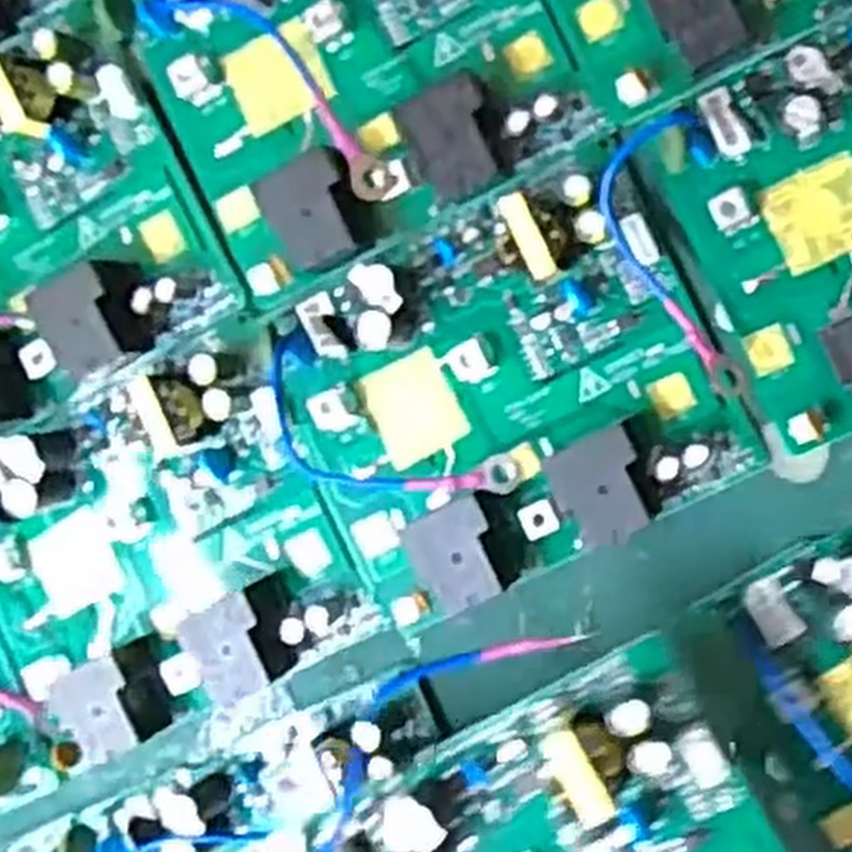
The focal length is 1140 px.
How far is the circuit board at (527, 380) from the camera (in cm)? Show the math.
Opposite edges: (295, 471), (681, 279)
True size ~ 13.3 cm
Size in the image = sqrt((681 - 295)**2 + (471 - 279)**2) = 431 px
Depth = focal length * true size / size in the image = 1140 * 13.3 / 431 = 35.2 cm
